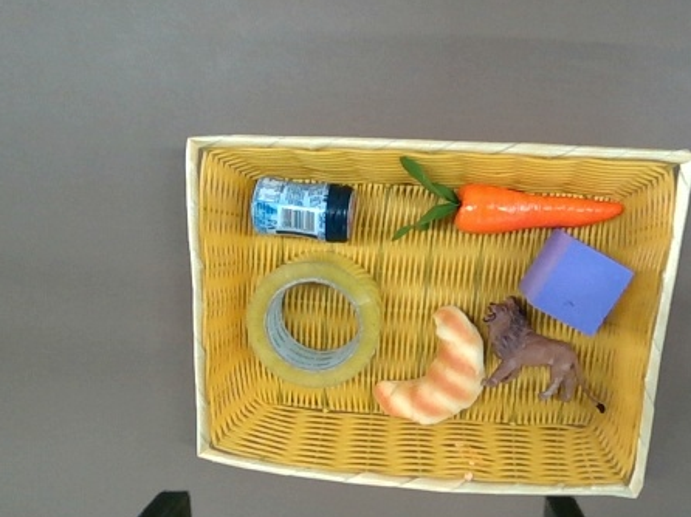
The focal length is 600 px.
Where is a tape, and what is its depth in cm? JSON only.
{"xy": [310, 367], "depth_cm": 51.5}
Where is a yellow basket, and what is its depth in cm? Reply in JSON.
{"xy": [518, 443], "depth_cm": 54.3}
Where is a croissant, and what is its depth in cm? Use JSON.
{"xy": [448, 389], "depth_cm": 52.3}
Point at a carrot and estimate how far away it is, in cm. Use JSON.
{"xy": [482, 208], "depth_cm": 48.7}
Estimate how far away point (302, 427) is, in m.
0.556
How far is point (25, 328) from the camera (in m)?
0.570
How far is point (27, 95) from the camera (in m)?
0.521
